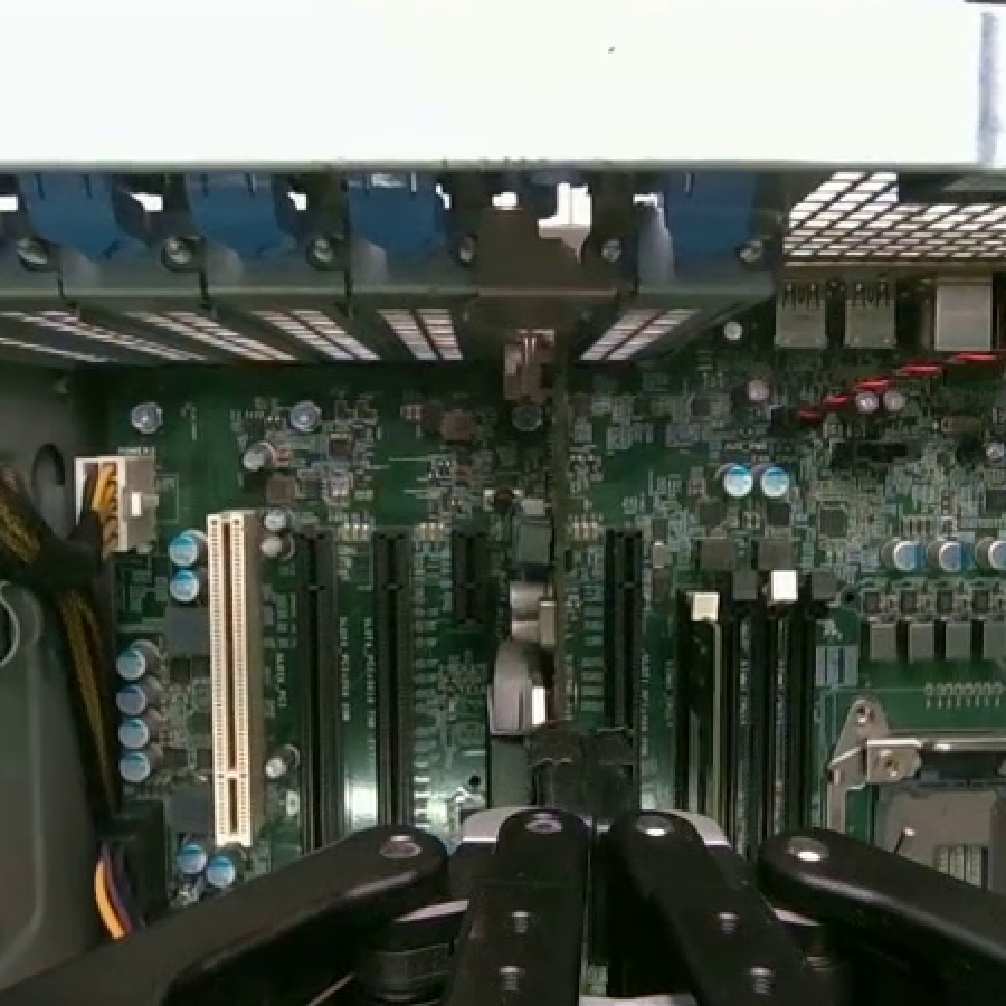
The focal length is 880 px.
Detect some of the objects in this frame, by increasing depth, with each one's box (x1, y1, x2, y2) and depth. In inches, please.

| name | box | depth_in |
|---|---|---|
| blue plastic clip | [20, 174, 150, 262] | 4.4 |
| blue plastic clip | [186, 172, 300, 259] | 4.4 |
| blue plastic clip | [347, 174, 447, 264] | 4.5 |
| blue plastic clip | [662, 172, 756, 271] | 4.5 |
| white expansion slot | [208, 510, 266, 847] | 8.7 |
| blue silver capacitor | [168, 530, 208, 568] | 8.9 |
| blue silver capacitor | [168, 568, 203, 604] | 8.9 |
| blue silver capacitor | [114, 639, 163, 682] | 9.0 |
| blue silver capacitor | [174, 841, 208, 876] | 9.0 |
| blue silver capacitor | [718, 463, 756, 499] | 9.1 |
| black memory slot | [604, 530, 644, 729] | 9.1 |
| blue silver capacitor | [758, 465, 791, 499] | 9.1 |
| black memory slot | [371, 530, 416, 825] | 9.1 |
| black memory slot | [300, 530, 347, 850] | 9.2 |
| black memory slot | [778, 604, 818, 832] | 9.4 |

